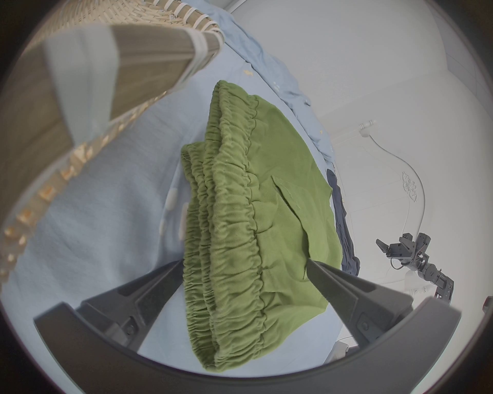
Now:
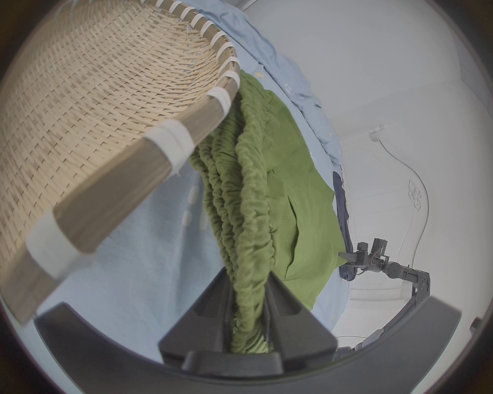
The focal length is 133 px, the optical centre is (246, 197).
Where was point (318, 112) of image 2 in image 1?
[307, 110]
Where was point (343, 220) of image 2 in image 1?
[341, 218]
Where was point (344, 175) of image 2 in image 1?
[337, 172]
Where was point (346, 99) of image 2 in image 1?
[334, 97]
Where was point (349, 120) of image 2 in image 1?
[338, 118]
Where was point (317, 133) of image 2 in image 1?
[308, 130]
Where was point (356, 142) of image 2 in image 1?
[347, 139]
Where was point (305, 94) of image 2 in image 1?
[294, 92]
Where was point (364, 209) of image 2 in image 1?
[360, 205]
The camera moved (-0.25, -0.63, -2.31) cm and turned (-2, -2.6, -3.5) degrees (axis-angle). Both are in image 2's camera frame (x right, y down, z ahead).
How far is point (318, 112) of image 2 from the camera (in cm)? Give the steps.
Match in image 1: (307, 110)
Lens distortion: too large to triangulate
Depth ≈ 53.4 cm
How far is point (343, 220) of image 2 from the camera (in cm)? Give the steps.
Match in image 1: (341, 218)
Lens distortion: too large to triangulate
Depth ≈ 56.6 cm
